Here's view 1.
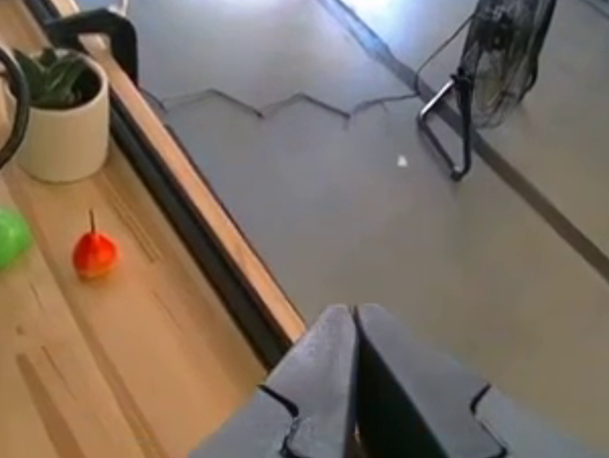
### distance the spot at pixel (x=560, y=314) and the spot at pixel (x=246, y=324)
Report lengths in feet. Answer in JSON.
{"value_ft": 4.6}

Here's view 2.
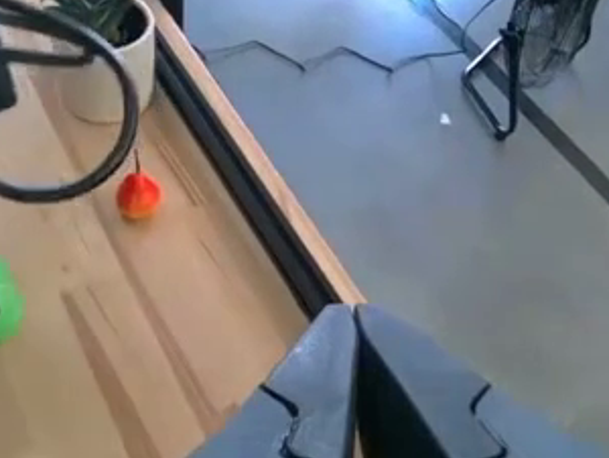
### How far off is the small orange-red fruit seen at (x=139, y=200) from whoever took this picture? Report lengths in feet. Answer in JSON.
{"value_ft": 1.5}

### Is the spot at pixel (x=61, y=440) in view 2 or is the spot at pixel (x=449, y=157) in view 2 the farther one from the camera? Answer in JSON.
{"value": "spot at pixel (x=449, y=157) in view 2"}

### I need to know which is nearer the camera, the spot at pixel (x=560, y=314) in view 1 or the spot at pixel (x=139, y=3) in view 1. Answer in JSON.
{"value": "spot at pixel (x=560, y=314) in view 1"}

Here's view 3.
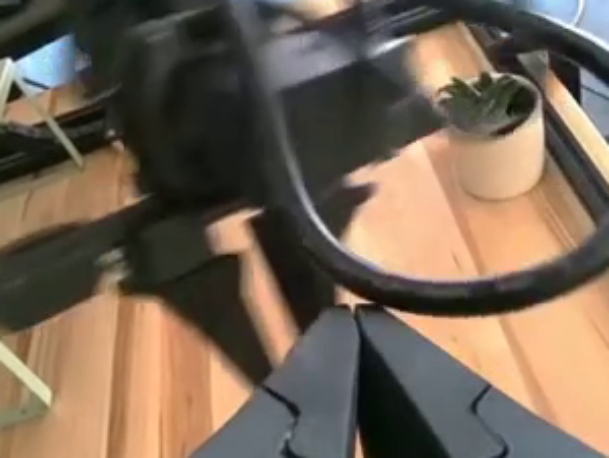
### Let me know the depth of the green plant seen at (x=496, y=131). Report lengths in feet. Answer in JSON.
{"value_ft": 1.7}

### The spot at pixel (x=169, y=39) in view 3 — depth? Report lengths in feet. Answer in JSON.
{"value_ft": 0.7}

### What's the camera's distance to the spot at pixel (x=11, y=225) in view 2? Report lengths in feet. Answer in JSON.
{"value_ft": 1.5}

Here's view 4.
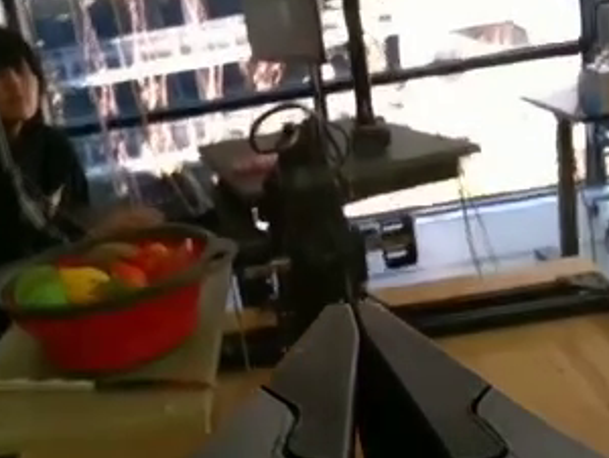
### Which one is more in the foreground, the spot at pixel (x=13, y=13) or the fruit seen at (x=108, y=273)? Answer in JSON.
{"value": "fruit seen at (x=108, y=273)"}

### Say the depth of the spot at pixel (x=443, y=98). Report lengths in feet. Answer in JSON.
{"value_ft": 12.9}

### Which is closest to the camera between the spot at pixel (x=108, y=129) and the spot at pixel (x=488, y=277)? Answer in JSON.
{"value": "spot at pixel (x=488, y=277)"}

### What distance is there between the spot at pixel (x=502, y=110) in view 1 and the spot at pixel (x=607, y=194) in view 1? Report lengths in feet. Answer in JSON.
{"value_ft": 1.4}

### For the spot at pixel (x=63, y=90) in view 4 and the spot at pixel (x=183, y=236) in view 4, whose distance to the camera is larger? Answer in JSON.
{"value": "spot at pixel (x=63, y=90) in view 4"}

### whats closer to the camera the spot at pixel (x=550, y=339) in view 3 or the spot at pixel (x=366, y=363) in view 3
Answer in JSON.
{"value": "spot at pixel (x=366, y=363) in view 3"}

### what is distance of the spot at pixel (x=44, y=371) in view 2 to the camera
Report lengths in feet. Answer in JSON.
{"value_ft": 1.3}

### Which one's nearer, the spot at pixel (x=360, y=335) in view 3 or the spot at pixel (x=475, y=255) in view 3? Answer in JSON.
{"value": "spot at pixel (x=360, y=335) in view 3"}

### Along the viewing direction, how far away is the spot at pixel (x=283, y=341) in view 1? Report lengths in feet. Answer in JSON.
{"value_ft": 1.5}

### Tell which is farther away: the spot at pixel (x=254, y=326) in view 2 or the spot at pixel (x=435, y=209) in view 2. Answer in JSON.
{"value": "spot at pixel (x=435, y=209) in view 2"}

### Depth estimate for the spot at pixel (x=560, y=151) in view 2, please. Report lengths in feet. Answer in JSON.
{"value_ft": 6.3}

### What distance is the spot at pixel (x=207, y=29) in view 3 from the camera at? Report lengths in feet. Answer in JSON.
{"value_ft": 0.7}

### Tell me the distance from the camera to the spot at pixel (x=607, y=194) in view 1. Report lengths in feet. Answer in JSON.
{"value_ft": 6.7}

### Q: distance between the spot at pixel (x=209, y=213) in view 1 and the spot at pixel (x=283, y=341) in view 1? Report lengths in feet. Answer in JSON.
{"value_ft": 0.4}

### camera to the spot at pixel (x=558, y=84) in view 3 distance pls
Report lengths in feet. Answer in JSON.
{"value_ft": 2.0}

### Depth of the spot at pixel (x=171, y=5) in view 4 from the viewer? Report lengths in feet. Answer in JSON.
{"value_ft": 12.1}

